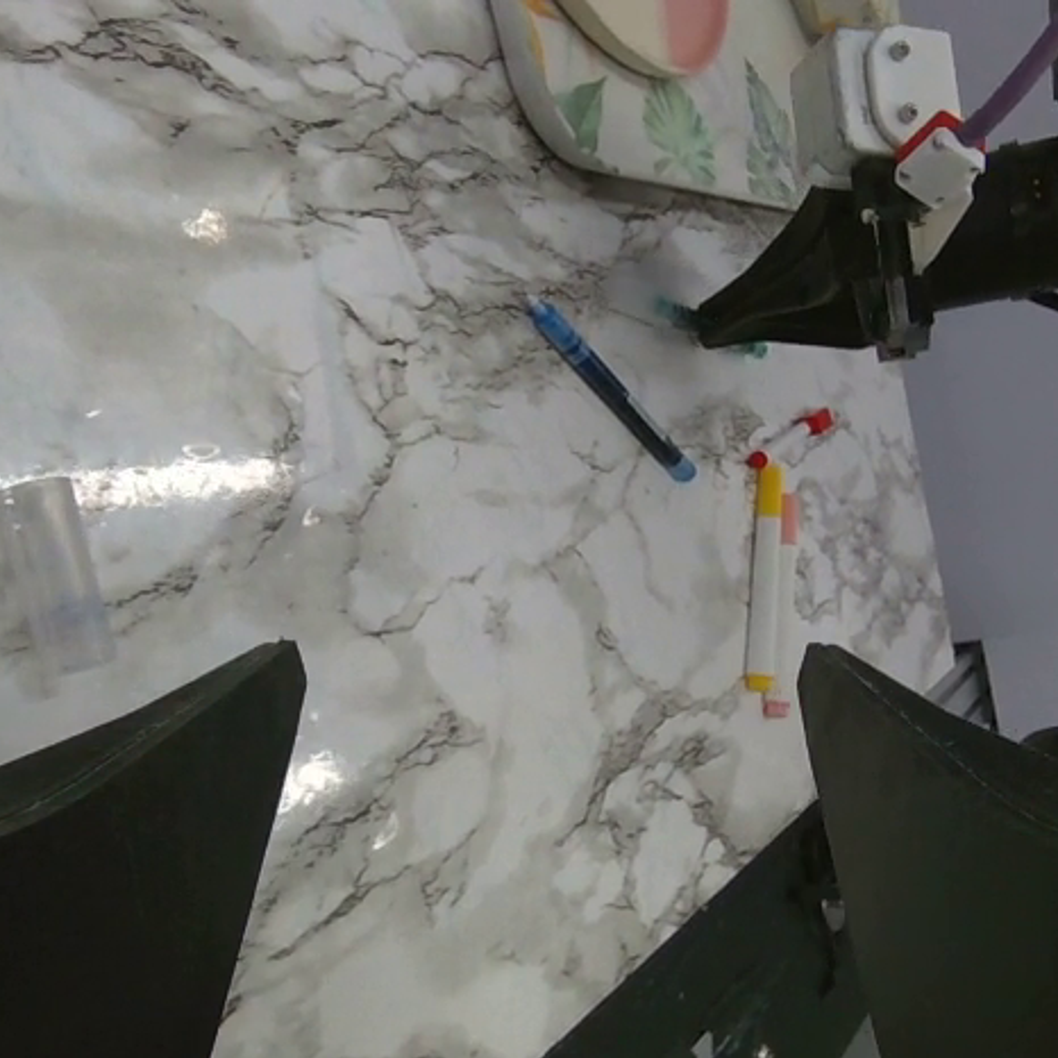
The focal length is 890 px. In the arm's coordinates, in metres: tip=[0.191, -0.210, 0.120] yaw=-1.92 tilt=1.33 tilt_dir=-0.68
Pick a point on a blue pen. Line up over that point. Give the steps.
Blue pen: pixel (548, 318)
Spot straight below the gripper: (201, 711)
Gap right in the image ≈ 0.113 m
Gap up in the image ≈ 0.156 m
Image right, in the arm's axes = (cos(yaw), sin(yaw)) = (cos(-1.92), sin(-1.92)) = (-0.342, -0.940)
Image up, in the arm's axes = (-sin(yaw), cos(yaw)) = (0.940, -0.342)
Move = gap right * image right + gap up * image up = 0.113 * (-0.342, -0.940) + 0.156 * (0.940, -0.342) = (0.108, -0.160) m
Goal = tip + move = (0.191, -0.210) + (0.108, -0.160) = (0.299, -0.370) m
Length of the move = sqrt(0.108^2 + (-0.160)^2) = 0.193 m
Lined up already (within 0.02 m)? 0.193 >= 0.02, so no
